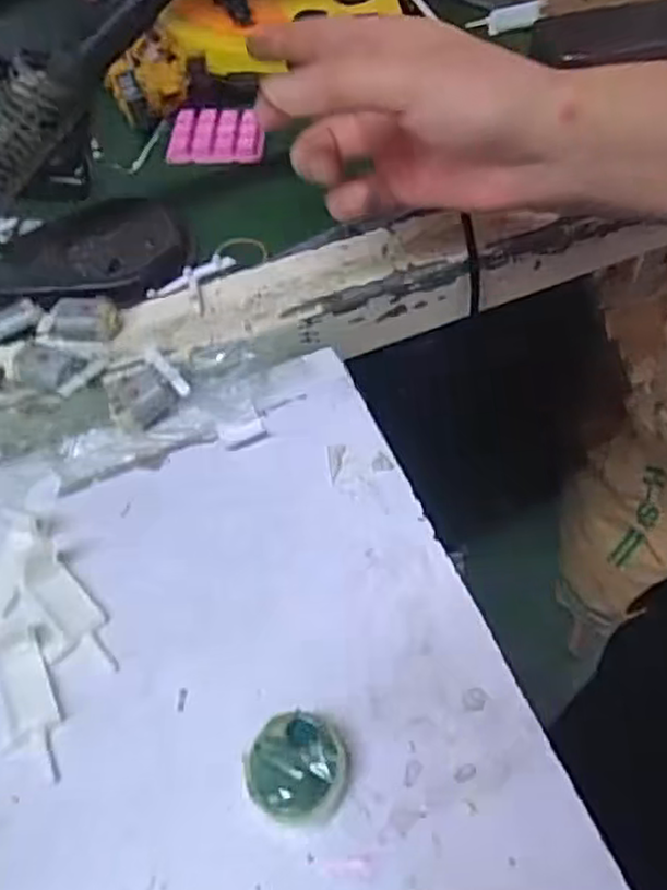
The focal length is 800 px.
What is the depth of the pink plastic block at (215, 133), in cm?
51.2
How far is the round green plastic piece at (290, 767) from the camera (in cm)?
27.6
